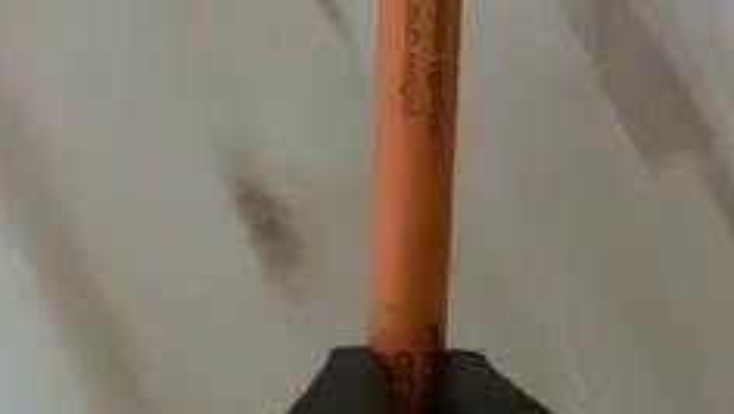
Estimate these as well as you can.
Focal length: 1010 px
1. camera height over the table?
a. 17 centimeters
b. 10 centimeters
a
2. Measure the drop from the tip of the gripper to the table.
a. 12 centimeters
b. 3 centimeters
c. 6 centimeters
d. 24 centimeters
c
